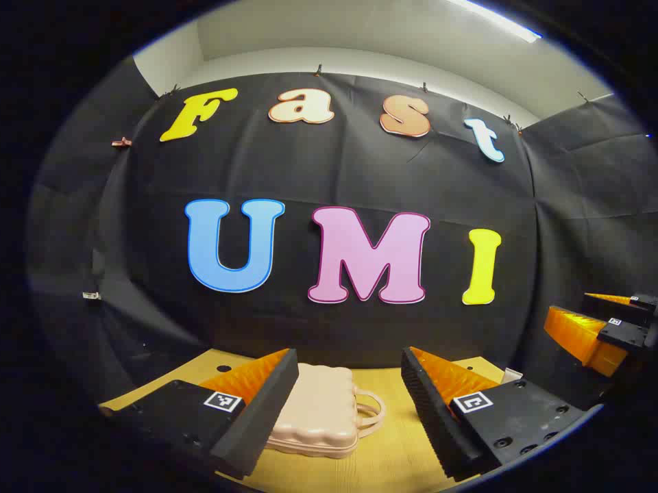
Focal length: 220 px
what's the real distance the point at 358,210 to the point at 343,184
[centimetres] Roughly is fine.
10cm

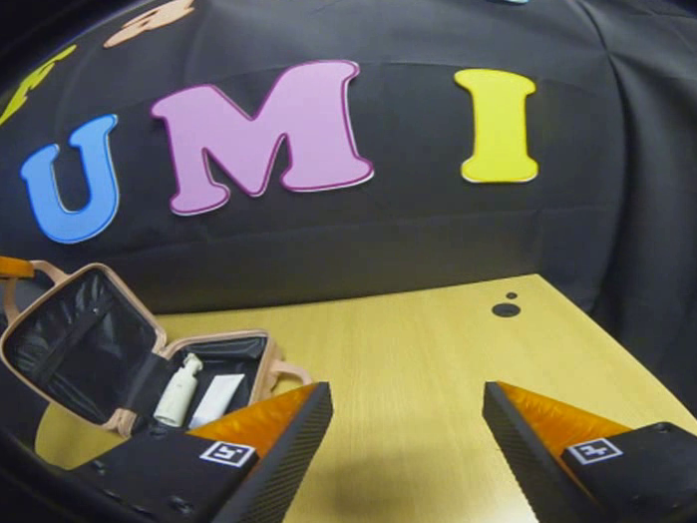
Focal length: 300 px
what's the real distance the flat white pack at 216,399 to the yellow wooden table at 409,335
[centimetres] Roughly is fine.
35cm

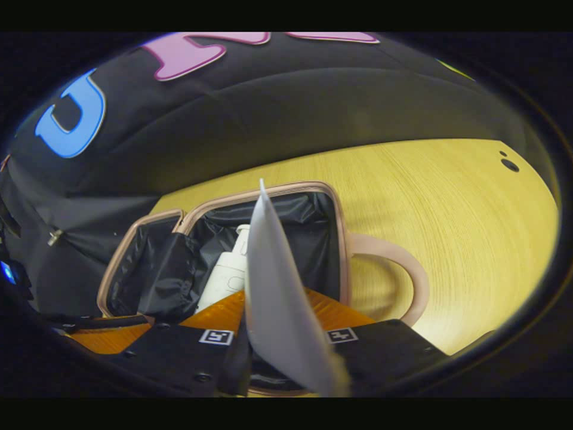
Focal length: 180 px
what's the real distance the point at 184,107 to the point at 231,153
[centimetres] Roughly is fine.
17cm

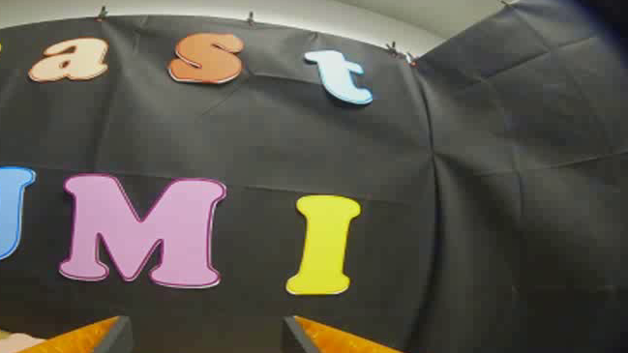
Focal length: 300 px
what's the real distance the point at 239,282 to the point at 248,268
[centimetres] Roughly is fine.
4cm

